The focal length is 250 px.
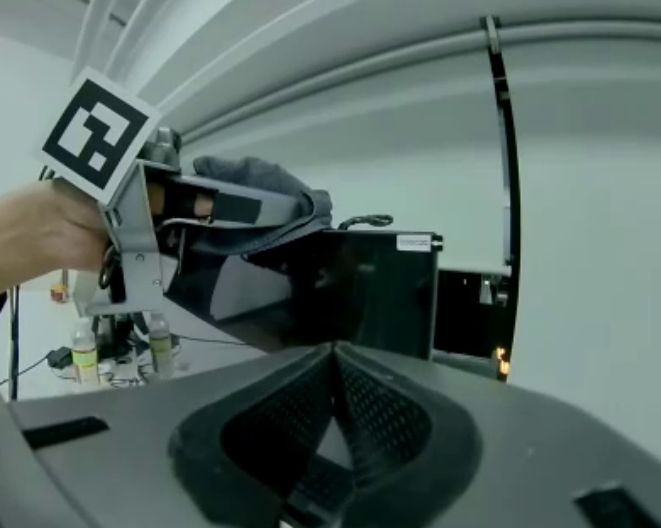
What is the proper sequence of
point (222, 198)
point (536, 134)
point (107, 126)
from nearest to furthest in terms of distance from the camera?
1. point (107, 126)
2. point (222, 198)
3. point (536, 134)

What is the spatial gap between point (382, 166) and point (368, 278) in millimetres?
521

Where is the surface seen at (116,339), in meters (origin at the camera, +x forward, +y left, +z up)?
(0.780, 0.766, -0.300)

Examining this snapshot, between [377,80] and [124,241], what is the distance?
2.465 feet

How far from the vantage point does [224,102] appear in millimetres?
924

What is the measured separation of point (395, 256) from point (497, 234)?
437 millimetres

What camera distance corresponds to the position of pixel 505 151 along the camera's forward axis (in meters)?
0.45

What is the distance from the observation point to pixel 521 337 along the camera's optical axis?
45.1 centimetres

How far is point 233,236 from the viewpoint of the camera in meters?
0.20

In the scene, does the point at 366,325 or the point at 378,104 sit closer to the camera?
the point at 366,325

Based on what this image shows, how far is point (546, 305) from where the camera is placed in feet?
1.38

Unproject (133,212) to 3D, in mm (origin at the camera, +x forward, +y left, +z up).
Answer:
(132, 120, 27)

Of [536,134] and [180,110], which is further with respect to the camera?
[180,110]

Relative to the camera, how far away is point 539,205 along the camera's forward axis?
418 mm

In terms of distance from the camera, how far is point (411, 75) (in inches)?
21.90

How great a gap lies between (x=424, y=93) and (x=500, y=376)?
0.70 meters

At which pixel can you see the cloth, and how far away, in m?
(260, 175), 0.201 m

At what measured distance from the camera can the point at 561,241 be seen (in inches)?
15.69
